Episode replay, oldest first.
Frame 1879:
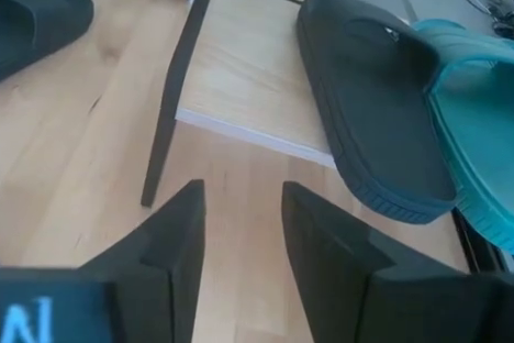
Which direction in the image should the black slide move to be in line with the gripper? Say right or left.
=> right
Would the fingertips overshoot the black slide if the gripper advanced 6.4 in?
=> no
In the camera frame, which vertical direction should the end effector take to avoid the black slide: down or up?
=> down
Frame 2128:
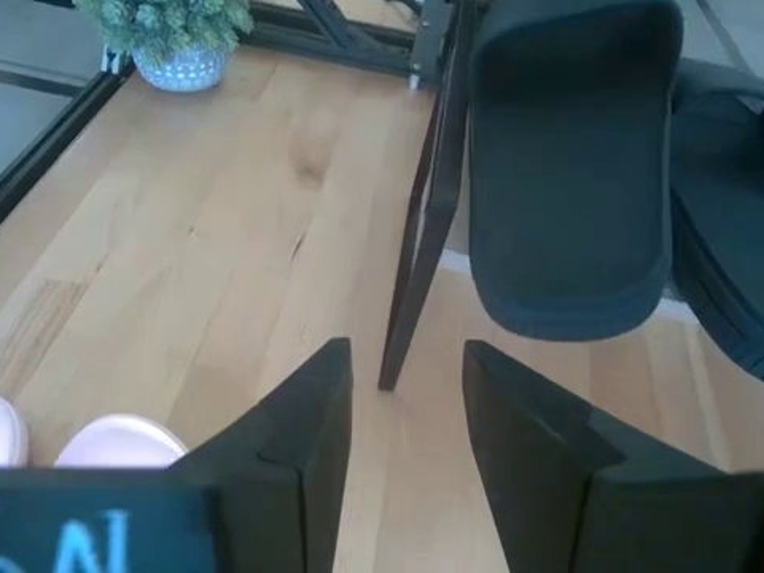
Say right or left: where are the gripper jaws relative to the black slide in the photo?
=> left
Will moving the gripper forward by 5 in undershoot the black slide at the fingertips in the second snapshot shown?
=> yes
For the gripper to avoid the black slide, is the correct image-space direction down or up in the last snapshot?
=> down
